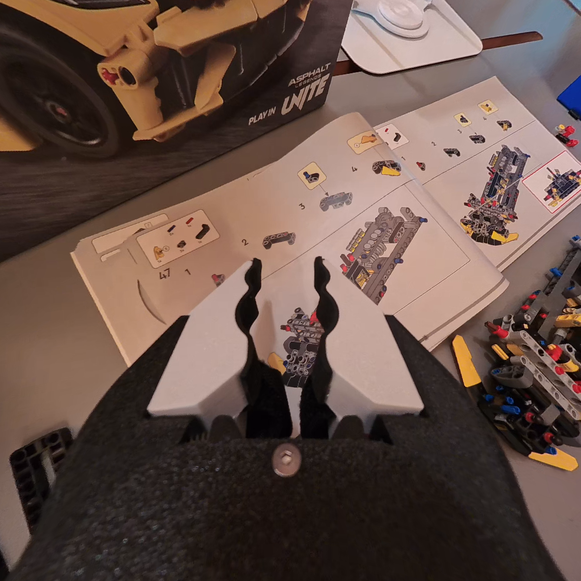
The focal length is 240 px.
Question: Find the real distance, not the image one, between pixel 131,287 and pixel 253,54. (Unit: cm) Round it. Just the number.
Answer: 18

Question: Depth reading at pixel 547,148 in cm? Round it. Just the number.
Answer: 30

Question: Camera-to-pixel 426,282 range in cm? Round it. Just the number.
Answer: 18

